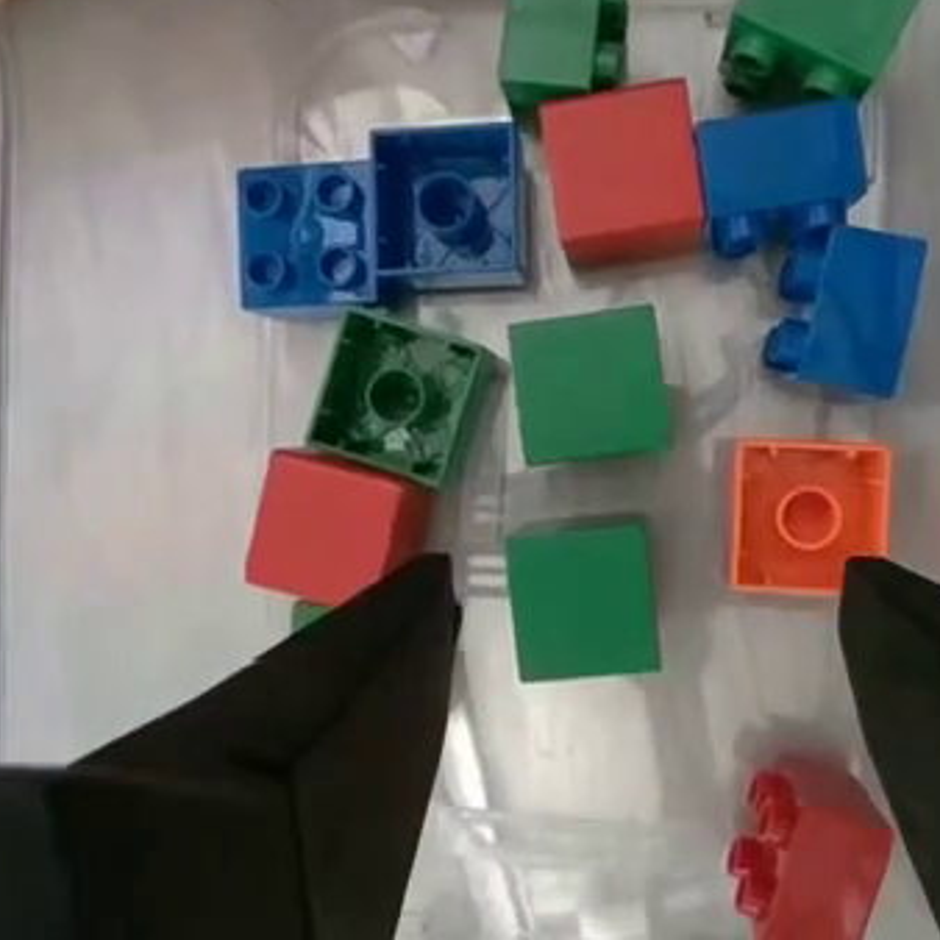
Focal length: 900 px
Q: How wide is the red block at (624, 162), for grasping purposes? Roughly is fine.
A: Around 30 mm.
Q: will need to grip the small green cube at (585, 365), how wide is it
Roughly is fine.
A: Around 31 mm.
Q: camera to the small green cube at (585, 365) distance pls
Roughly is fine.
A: Around 189 mm.
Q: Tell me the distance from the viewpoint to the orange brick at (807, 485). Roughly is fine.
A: Around 190 mm.
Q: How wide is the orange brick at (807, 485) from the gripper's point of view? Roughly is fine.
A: Around 32 mm.
